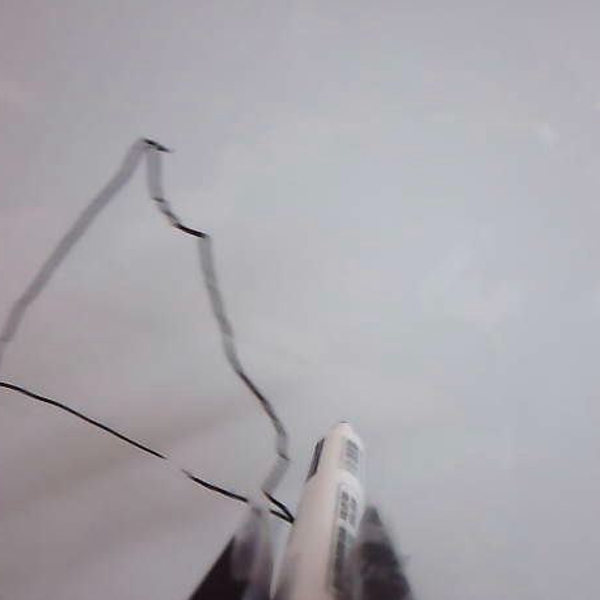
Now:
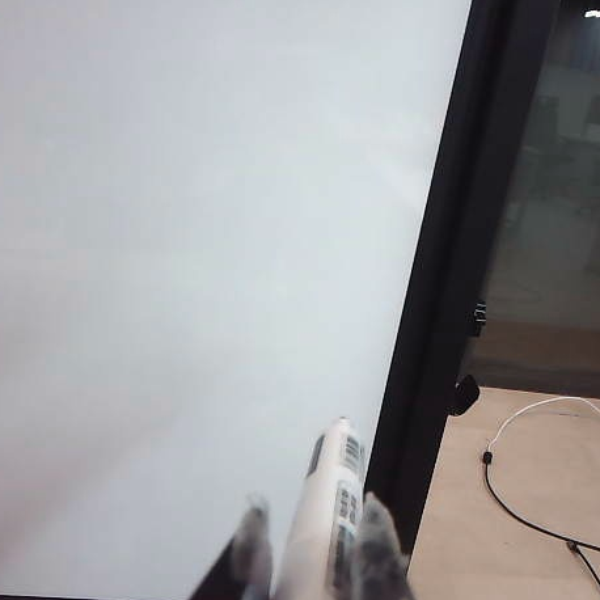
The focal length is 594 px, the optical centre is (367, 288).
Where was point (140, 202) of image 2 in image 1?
[496, 504]
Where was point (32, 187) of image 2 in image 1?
[399, 461]
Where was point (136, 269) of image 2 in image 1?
[468, 562]
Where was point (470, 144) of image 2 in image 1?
out of view
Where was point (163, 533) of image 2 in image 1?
out of view
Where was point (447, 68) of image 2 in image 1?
out of view
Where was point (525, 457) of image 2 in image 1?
out of view
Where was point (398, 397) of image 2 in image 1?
out of view
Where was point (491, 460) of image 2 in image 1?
out of view
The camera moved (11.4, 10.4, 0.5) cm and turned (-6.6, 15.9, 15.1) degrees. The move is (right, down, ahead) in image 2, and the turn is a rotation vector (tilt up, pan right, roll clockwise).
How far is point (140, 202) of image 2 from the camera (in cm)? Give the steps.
Same point in image 1: (496, 504)
Lens distortion: small
Without the rotation = (496, 504) rotated by (6.6, -15.9, -15.1) degrees = (369, 407)
Parallax in x = 369 - 140 = 229 px
Pixels from centre = 369 - 367 = 2 px
Depth = (focal length * move right - pixels from centre * move ahead) / parallax = (594 * 11.4 - 2 * 0.5) / 229 = (6771.6 - 1) / 229 = 6770.6 / 229 = 29.6 cm
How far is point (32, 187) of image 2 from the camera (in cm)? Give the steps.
Same point in image 1: (399, 461)
Lens distortion: small
Without the rotation = (399, 461) rotated by (6.6, -15.9, -15.1) degrees = (270, 399)
Parallax in x = 270 - 32 = 238 px
Pixels from centre = 270 - 367 = -97 px
Depth = (focal length * move right - pixels from centre * move ahead) / parallax = (594 * 11.4 - (-97) * 0.5) / 238 = (6771.6 - (-48.5)) / 238 = 6820.1 / 238 = 28.7 cm
